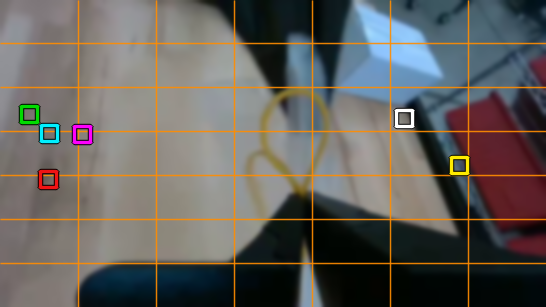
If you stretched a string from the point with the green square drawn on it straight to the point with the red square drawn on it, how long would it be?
5.8cm.
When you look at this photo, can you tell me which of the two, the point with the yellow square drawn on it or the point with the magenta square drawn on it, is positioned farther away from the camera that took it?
The point with the yellow square drawn on it.
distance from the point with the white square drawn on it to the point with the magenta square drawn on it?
46.2cm.
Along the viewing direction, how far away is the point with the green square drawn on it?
22.2cm.
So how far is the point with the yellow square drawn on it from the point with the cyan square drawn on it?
138.1cm.
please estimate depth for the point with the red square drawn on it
20.8cm.
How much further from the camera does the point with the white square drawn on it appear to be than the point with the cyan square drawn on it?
25.9cm.
